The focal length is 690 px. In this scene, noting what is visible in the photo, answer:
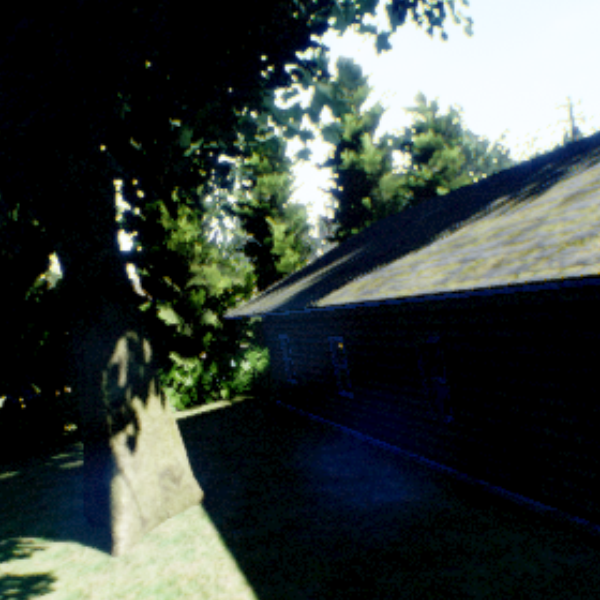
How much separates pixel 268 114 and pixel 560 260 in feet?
42.9

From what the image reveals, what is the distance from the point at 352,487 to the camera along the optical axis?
13.3m

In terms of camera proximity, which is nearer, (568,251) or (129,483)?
(568,251)

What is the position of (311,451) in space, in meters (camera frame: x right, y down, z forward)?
(0.25, 3.86, 16.99)

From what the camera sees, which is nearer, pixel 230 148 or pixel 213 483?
pixel 213 483

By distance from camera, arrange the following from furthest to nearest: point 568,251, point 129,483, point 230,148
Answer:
point 230,148 → point 129,483 → point 568,251

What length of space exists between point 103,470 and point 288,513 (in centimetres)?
371

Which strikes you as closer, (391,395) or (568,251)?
(568,251)

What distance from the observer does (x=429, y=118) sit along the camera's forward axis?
3738 centimetres

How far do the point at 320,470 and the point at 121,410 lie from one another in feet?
15.7

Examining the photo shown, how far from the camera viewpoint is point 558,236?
876cm

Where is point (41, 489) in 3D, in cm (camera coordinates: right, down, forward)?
(-730, 535, 1806)

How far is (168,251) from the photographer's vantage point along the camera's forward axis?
99.1 ft

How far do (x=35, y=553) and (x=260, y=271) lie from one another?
21460mm

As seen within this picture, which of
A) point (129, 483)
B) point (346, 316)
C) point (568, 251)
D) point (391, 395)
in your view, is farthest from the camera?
point (346, 316)

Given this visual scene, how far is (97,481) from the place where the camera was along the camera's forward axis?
43.3ft

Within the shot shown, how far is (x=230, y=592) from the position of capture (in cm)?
920

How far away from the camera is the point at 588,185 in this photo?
10.8 meters

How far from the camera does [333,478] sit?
1415 cm

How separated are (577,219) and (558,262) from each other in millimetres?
1684

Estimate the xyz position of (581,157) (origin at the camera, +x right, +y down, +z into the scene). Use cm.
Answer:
(502, -244, 1376)

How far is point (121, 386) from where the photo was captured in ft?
42.7

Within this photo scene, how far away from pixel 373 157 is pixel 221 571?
2767 centimetres
